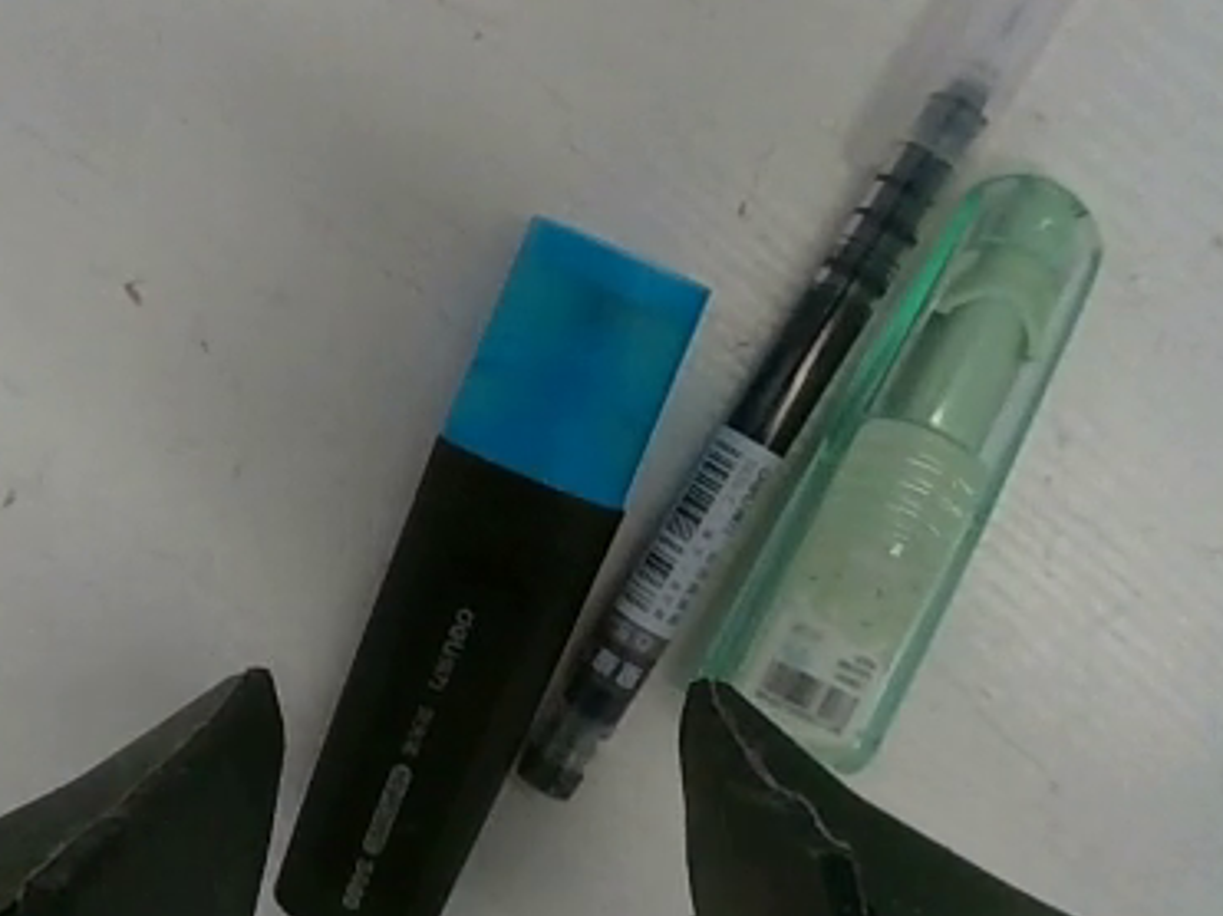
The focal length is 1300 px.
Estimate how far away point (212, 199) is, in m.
0.18
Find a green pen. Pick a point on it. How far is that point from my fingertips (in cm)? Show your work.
Where the fingertips would meet: pixel (477, 713), depth: about 14.9 cm
Green pen: pixel (855, 568), depth: about 17.2 cm
Forward = object depth - fingertip depth = 17.2 - 14.9 = 2.3 cm
Right of the fingertips: about 4.9 cm
Down from the fingertips: about -1.7 cm
Distance = sqrt(forward^2 + right^2 + down^2) = sqrt(2.3^2 + 4.9^2 + (-1.7)^2) = 5.7 cm
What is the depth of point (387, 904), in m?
0.18
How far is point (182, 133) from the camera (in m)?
0.18
